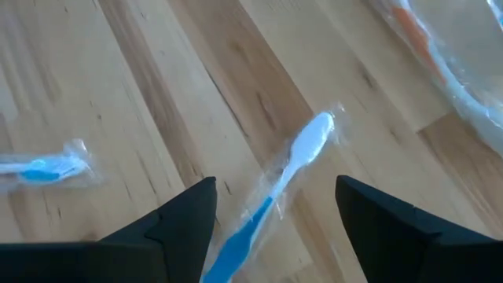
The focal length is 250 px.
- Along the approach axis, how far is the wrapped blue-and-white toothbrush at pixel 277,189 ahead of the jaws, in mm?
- 12 mm
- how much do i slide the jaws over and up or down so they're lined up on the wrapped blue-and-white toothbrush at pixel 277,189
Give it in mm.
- left 0 mm; down 10 mm
